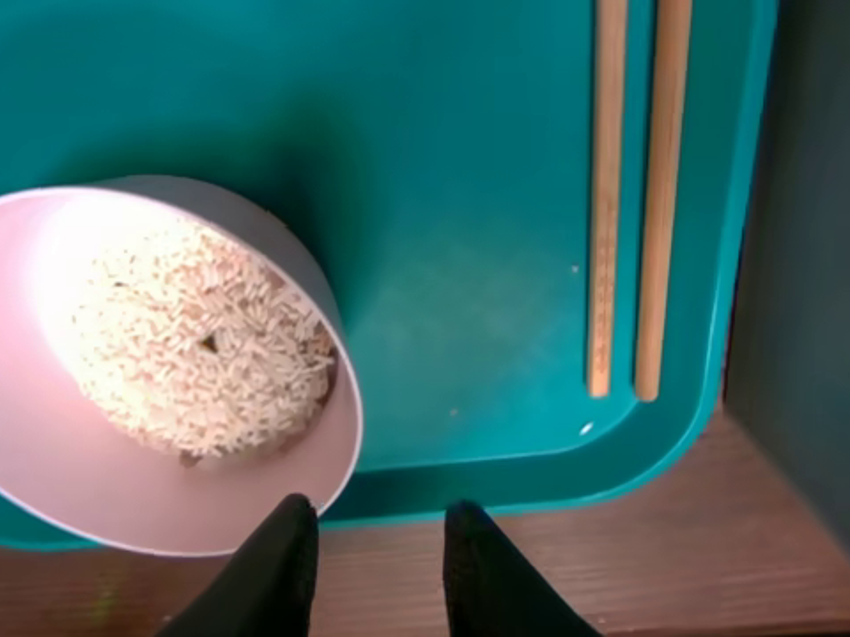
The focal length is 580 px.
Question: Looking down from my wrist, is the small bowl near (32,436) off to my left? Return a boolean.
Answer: True

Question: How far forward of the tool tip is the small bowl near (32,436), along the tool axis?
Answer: ~7.0 cm.

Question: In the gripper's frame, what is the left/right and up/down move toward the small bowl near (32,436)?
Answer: 10.6 cm left; 3.6 cm down.

